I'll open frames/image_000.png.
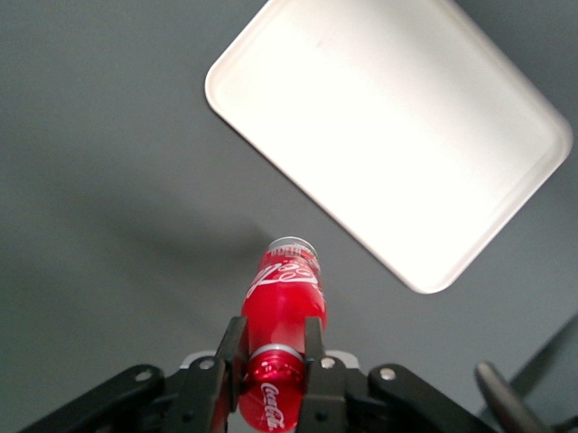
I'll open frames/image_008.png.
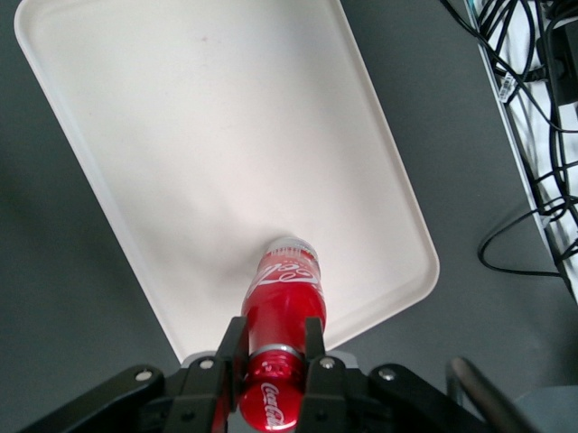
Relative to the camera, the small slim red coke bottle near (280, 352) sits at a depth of 13.2 cm.
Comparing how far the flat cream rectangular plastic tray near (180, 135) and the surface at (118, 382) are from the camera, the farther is the flat cream rectangular plastic tray near (180, 135).
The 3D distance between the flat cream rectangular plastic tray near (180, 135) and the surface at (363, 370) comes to 27.5 cm.
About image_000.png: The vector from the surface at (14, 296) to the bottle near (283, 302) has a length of 38.2 cm.
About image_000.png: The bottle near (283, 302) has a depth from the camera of 16.7 cm.
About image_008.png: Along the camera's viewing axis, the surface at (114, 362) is 28.9 cm out.
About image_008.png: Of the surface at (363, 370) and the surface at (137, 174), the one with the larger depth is the surface at (363, 370).
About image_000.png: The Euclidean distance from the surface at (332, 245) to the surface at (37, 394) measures 38.7 cm.
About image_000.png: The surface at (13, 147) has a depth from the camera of 36.5 cm.
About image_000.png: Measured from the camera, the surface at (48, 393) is 40.5 cm away.
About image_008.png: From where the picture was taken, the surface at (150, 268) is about 29.0 cm away.
